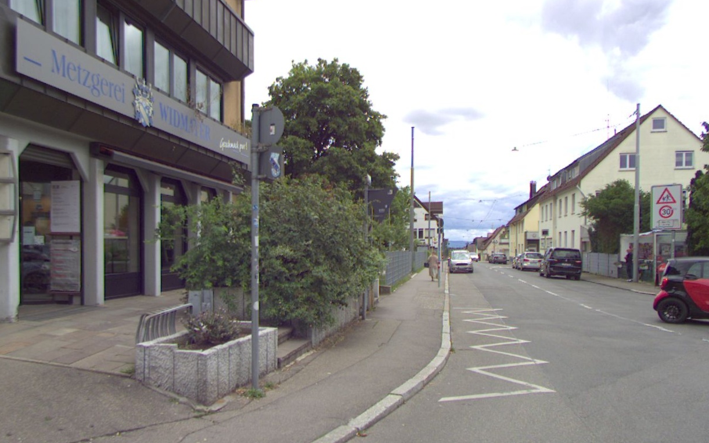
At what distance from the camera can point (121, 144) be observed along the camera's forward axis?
32.9 feet

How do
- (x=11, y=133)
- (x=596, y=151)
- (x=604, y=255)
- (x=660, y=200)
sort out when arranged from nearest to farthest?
(x=11, y=133) < (x=660, y=200) < (x=604, y=255) < (x=596, y=151)

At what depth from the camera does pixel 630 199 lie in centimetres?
3584

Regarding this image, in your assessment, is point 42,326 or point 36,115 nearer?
point 42,326

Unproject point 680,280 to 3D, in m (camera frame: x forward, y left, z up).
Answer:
(14.30, -7.53, -1.35)

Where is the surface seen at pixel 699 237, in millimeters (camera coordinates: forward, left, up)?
(28782, -15943, -781)

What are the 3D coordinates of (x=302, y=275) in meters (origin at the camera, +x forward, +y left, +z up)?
(9.26, 0.86, -0.85)

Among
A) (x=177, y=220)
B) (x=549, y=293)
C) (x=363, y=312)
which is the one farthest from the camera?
(x=549, y=293)

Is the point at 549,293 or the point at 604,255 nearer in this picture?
the point at 549,293

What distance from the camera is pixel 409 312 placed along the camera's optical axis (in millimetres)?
14140

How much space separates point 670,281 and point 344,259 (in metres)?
8.29

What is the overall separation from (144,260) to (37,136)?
12.2ft

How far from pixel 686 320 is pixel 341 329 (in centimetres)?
876

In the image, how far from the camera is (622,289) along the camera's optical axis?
83.2 ft

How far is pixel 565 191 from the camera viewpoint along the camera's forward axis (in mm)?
54473

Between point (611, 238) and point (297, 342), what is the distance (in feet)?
113

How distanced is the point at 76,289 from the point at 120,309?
1120mm

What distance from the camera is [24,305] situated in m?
8.68

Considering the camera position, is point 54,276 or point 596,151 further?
point 596,151

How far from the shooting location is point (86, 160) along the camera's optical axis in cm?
923

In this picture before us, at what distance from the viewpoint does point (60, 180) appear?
9.36 m

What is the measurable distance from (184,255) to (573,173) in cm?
4998

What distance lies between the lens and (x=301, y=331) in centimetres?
871
